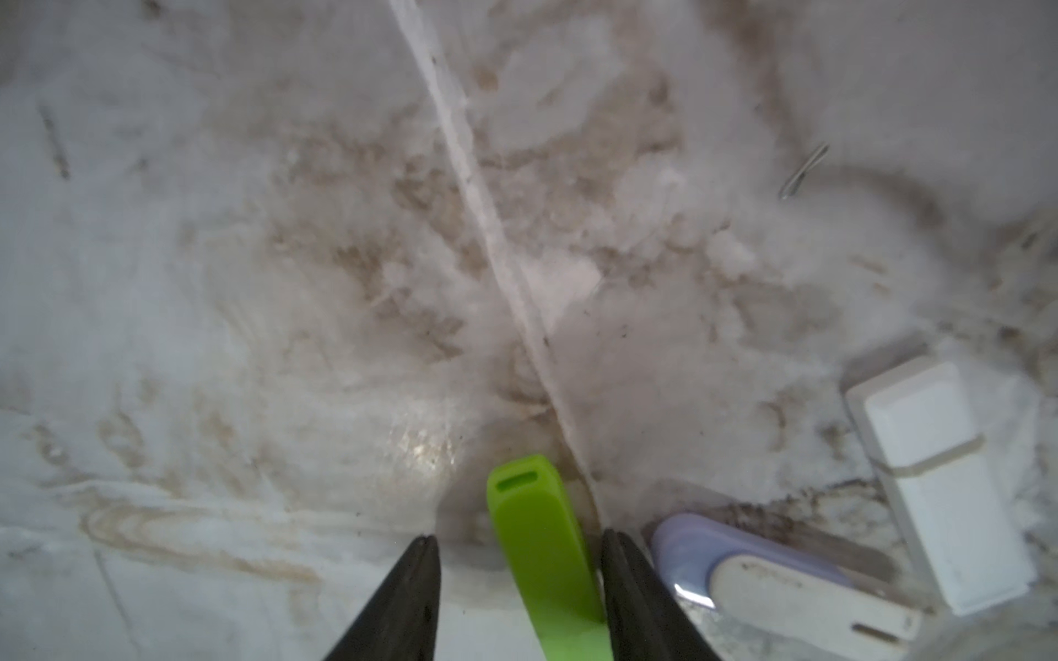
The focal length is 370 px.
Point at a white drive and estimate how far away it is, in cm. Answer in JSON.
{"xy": [938, 475], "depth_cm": 7.6}
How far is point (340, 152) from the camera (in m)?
0.086
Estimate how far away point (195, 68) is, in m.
0.086
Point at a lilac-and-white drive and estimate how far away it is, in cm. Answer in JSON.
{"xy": [772, 576], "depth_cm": 8.1}
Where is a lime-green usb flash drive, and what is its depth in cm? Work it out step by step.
Location: (535, 532)
Edge pixels: (514, 579), (588, 550)
Size in the image = √((588 − 514)² + (579 − 550)²) = 79 px
True size ≈ 1.8 cm
Depth = focal length × true size ÷ size in the image = 370 × 1.8 ÷ 79 = 8.4 cm
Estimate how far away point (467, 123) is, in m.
0.082
